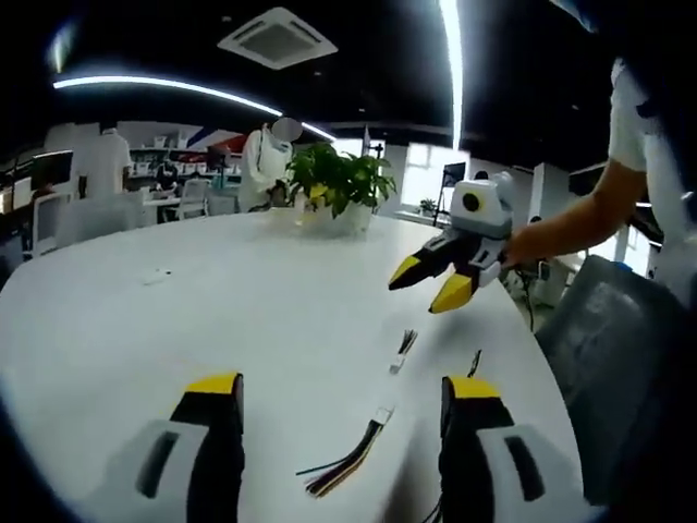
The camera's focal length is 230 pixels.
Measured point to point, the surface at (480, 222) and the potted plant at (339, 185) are 53cm apart.
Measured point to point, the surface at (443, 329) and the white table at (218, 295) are 31cm apart.
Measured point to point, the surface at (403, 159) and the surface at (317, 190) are 553cm apart.
